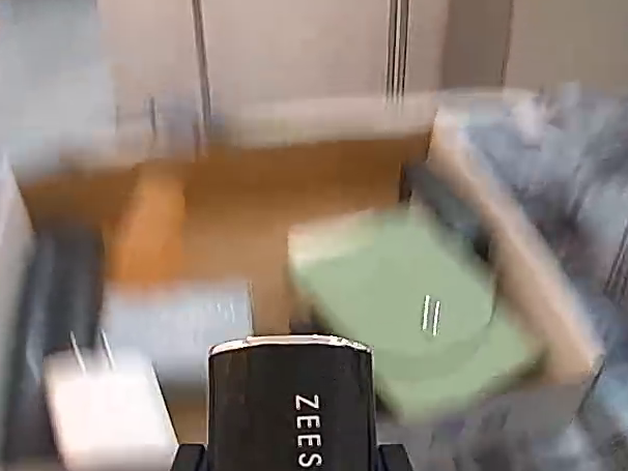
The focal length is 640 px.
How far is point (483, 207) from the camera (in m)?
0.303
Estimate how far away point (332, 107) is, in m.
1.800
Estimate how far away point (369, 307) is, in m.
0.259
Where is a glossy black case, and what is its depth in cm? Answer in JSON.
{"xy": [293, 416], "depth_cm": 10.6}
